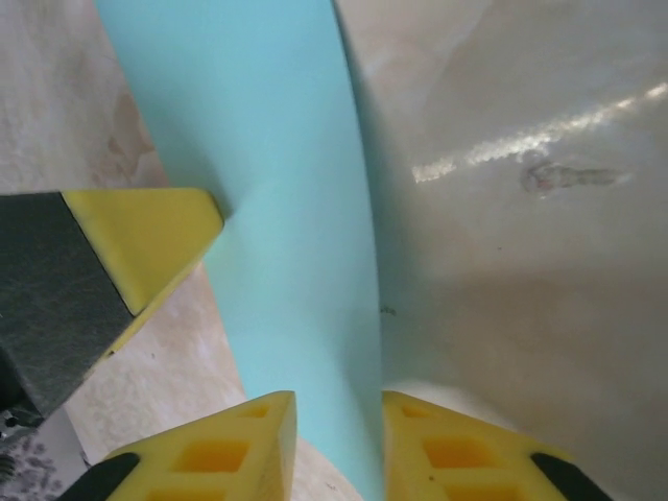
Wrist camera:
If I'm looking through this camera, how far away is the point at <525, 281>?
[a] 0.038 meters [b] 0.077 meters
[b]
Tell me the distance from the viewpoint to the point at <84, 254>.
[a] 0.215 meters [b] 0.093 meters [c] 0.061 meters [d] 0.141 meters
[b]
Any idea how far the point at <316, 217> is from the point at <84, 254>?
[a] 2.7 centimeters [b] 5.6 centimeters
[b]
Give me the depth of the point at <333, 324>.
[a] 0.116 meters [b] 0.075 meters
[a]
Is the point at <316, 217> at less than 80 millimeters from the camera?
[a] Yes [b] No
[b]
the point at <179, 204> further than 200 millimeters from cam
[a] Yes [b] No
[b]
